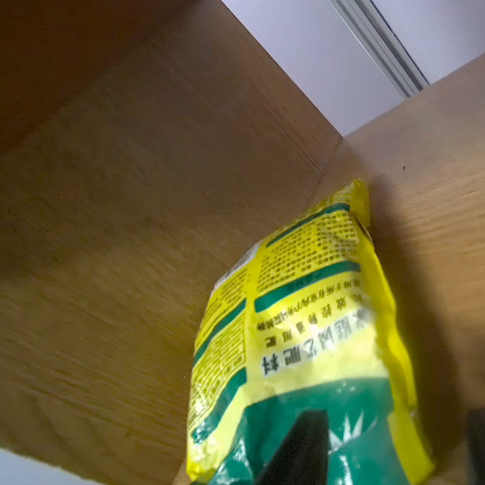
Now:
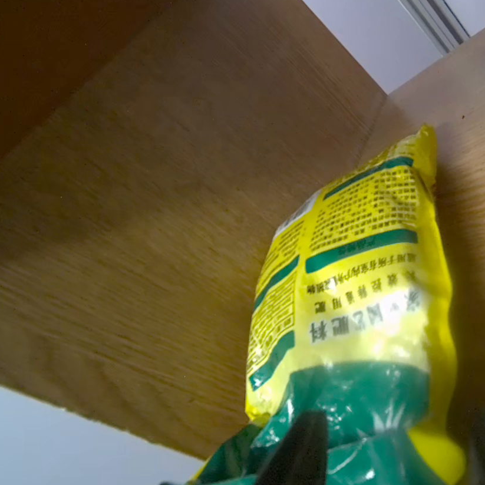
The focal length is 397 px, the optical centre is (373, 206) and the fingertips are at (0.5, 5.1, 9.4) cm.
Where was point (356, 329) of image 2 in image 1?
[308, 356]
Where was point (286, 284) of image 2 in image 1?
[233, 327]
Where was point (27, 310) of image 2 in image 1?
out of view
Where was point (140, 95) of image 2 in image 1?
[96, 135]
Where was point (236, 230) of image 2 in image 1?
[184, 266]
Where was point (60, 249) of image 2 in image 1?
[2, 285]
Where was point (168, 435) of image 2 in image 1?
[101, 470]
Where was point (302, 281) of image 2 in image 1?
[251, 320]
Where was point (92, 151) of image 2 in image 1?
[43, 189]
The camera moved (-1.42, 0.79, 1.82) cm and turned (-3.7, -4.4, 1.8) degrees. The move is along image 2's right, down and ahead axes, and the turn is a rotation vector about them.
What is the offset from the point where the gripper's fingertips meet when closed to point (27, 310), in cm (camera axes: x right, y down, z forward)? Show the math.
Match in image 1: out of view, so can't triangulate
Depth: about 14.9 cm
Right of the camera: about -13.0 cm
Down from the camera: about 3.7 cm
From the fingertips = (right, down, depth) - fingertips = (-13.0, 3.7, 14.9) - (0.5, 5.1, 9.4) = (-13.5, -1.4, 5.5) cm
Would the fingertips close on that exact spot? no
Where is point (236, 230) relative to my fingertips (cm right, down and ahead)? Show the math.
Match in image 1: (184, 266)
Lens distortion: small, but non-square pixels can throw off triangulation
Depth: about 21.5 cm
Right of the camera = (x - centre x) * depth / focal length = (236 - 373) * 21.5 / 397 = -7.4 cm
Down from the camera = (y - centre y) * depth / focal length = (230 - 206) * 21.5 / 397 = 1.3 cm
From the fingertips = (right, down, depth) - fingertips = (-7.4, 1.3, 21.5) - (0.5, 5.1, 9.4) = (-7.9, -3.8, 12.1) cm
Would the fingertips close on that exact spot? no
